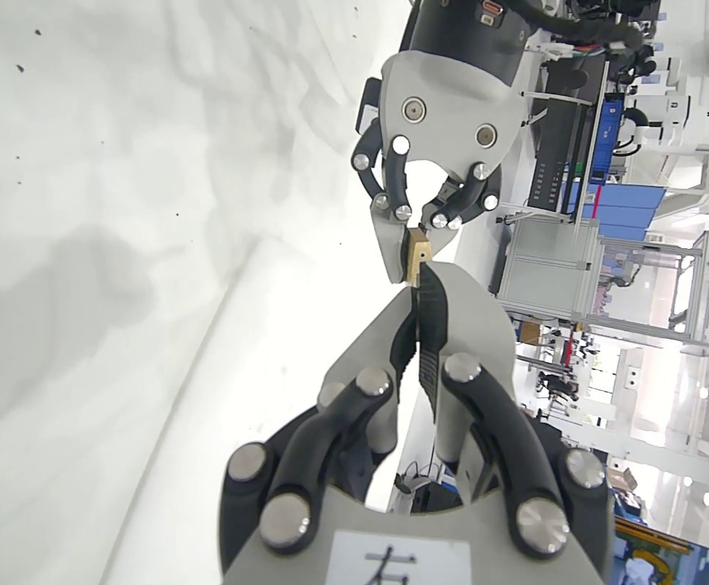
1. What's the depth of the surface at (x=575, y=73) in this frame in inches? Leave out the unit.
113.6
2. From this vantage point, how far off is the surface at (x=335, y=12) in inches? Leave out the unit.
11.2
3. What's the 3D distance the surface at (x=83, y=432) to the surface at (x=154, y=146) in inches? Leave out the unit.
6.5
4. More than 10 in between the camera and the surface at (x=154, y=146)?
Nope.
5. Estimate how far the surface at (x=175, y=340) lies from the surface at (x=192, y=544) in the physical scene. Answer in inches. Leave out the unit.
6.3
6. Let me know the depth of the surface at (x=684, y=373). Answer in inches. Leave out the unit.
180.1
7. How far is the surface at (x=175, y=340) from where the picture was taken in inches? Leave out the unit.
9.4
